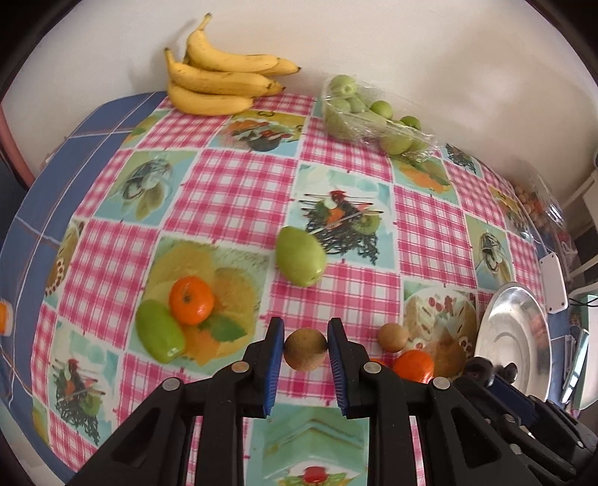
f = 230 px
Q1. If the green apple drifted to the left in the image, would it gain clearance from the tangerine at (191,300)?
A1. no

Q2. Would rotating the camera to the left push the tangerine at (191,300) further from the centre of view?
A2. no

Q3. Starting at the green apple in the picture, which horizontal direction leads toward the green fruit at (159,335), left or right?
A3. left

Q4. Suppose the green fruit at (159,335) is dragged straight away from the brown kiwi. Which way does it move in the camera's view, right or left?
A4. left

